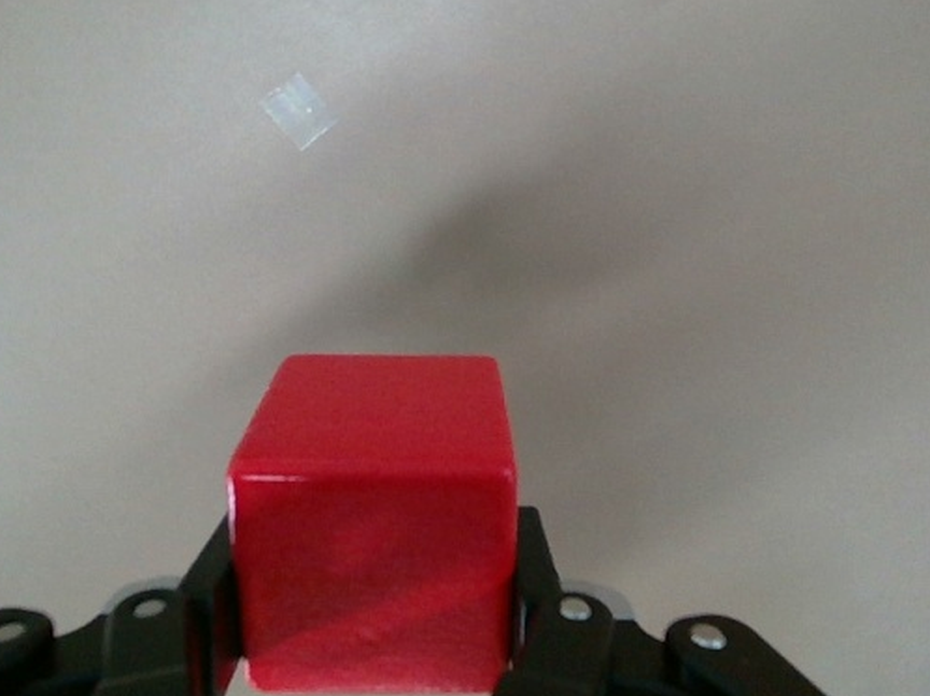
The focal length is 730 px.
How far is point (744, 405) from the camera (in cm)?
39.6
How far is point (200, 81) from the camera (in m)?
0.34
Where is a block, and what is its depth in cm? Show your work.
Location: (374, 474)
Opposite edges: (232, 525), (516, 525)
Apparent size = 516 - 232 = 284 px
Real size ≈ 5.1 cm
Depth = focal length · real size / apparent size = 730 · 5.1 / 284 = 13.1 cm
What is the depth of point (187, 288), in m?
0.37
